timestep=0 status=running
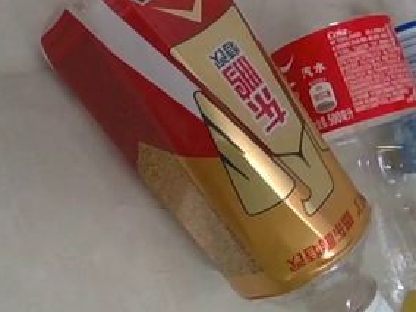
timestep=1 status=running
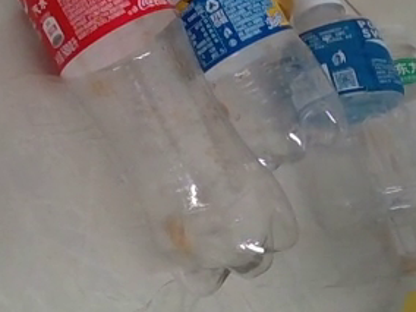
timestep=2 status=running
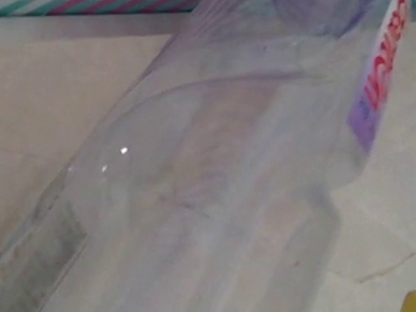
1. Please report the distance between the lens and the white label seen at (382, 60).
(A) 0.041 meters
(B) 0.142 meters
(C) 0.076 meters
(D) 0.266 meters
B
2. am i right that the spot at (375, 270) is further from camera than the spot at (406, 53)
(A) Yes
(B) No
B
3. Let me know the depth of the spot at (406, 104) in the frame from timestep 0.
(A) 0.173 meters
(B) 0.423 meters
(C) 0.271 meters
C
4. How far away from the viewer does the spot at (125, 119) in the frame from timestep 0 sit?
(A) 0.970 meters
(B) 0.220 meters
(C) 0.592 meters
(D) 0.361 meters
B
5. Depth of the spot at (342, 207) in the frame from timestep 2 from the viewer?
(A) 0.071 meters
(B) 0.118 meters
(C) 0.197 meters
C
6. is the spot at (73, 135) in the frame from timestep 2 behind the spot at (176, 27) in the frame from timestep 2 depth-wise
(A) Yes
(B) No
B
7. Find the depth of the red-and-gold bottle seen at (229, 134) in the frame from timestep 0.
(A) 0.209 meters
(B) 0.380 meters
A
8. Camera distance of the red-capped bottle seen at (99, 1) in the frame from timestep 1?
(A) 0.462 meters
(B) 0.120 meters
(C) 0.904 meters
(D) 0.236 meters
D
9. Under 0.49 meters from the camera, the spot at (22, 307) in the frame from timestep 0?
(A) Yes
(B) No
A
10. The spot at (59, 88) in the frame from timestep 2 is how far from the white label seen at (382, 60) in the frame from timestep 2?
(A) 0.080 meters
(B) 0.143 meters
A
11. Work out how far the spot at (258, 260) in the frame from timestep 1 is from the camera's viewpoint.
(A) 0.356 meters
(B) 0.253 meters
B
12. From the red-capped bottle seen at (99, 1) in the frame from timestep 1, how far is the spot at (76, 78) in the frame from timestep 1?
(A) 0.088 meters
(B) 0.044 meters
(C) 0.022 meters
B
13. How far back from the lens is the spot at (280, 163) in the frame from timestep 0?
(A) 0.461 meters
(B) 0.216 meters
B
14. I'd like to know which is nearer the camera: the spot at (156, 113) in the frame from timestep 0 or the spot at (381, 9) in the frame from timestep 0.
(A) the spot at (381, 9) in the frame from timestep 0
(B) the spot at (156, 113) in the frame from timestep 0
B
